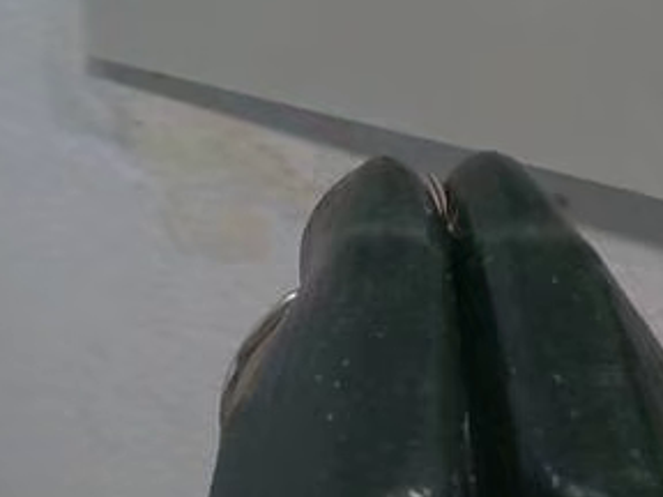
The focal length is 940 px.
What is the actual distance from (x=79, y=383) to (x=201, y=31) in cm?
15.5

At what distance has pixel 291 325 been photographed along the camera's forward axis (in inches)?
2.91

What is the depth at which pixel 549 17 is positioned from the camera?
190 mm

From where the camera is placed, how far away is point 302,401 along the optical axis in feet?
0.21

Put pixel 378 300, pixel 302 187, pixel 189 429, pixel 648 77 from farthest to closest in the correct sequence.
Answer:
pixel 189 429 → pixel 302 187 → pixel 648 77 → pixel 378 300

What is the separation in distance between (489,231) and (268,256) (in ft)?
0.63

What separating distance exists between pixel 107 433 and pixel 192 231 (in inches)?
4.18

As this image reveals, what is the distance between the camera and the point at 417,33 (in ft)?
0.68

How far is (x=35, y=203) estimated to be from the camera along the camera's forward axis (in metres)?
0.32

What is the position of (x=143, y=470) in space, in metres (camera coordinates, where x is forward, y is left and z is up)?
(0.344, 0.066, -0.078)

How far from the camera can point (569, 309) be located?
2.75 inches

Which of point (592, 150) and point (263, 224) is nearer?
point (592, 150)

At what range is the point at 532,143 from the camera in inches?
8.05

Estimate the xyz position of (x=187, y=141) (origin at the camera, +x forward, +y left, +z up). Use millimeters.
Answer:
(266, 41, 31)

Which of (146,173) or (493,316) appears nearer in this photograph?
(493,316)

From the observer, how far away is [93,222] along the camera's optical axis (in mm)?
303

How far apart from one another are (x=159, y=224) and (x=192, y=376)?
5.3 cm
